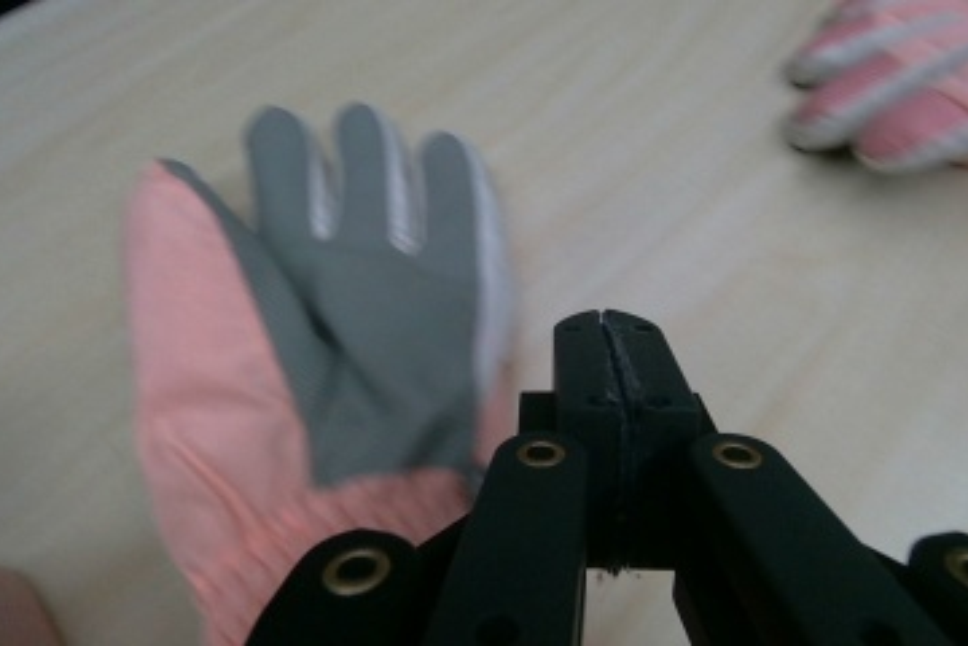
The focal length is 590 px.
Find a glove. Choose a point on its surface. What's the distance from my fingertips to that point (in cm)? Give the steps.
Where the fingertips would meet: pixel (601, 362), depth: about 11.4 cm
Glove: pixel (318, 324), depth: about 16.7 cm
Ahead = object depth - fingertip depth = 16.7 - 11.4 = 5.3 cm
Right of the fingertips: about -7.6 cm
Down from the fingertips: about -0.7 cm
Straight-line distance = sqrt(ahead^2 + right^2 + down^2) = sqrt(5.3^2 + (-7.6)^2 + (-0.7)^2) = 9.3 cm
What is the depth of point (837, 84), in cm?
21.8
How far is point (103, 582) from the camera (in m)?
0.166
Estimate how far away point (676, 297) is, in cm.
20.0
